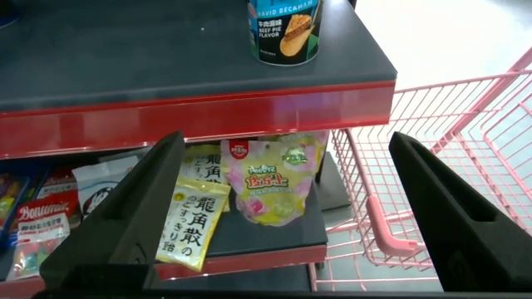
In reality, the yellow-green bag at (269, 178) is 15.5 centimetres wide.
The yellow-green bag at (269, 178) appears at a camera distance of 49.7 centimetres.
